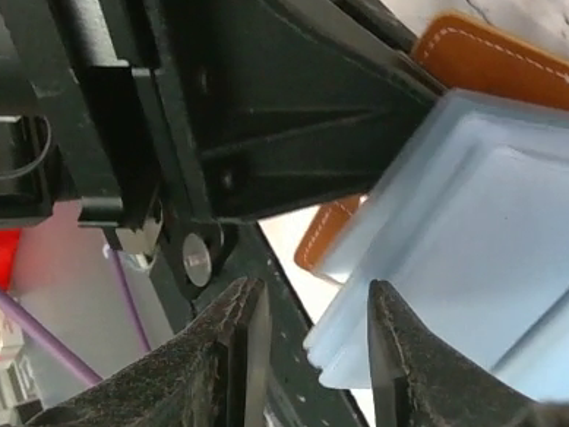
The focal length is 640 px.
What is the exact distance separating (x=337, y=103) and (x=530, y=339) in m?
0.08

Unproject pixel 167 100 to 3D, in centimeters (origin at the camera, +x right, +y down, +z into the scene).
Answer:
(-2.5, -2.4, 13.7)

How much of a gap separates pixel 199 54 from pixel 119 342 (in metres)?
0.40

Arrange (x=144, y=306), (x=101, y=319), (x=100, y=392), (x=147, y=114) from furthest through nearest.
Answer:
1. (x=101, y=319)
2. (x=144, y=306)
3. (x=147, y=114)
4. (x=100, y=392)

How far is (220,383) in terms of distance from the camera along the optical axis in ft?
0.31

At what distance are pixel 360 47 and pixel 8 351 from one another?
2.297 feet

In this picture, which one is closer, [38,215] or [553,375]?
[553,375]

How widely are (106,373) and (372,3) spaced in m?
0.45

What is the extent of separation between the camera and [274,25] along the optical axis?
0.445ft

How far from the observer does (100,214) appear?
0.15 metres

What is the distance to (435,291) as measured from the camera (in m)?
0.15

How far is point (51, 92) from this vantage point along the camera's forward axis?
0.428 ft

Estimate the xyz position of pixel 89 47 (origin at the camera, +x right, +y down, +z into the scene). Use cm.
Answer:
(-3.7, -3.2, 12.6)

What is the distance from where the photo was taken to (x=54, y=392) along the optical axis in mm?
677

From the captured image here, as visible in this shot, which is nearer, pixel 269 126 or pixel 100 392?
pixel 100 392

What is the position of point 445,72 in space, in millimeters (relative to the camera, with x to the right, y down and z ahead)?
(40, -35, 153)

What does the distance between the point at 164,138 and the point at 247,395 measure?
0.06 meters

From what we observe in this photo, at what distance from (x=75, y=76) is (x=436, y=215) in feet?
0.26

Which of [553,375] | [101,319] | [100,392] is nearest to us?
[100,392]

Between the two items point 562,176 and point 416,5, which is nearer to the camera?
point 562,176

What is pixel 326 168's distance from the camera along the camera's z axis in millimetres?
165

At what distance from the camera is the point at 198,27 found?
0.442 feet

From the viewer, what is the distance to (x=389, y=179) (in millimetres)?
146
